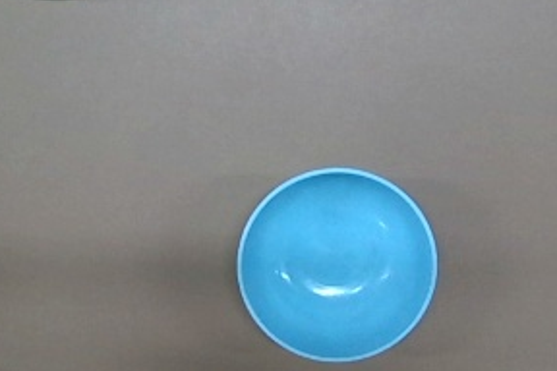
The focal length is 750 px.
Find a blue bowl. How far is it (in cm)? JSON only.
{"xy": [335, 248], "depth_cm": 55.3}
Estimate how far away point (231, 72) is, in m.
0.536
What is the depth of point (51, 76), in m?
0.537
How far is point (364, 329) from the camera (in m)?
0.551
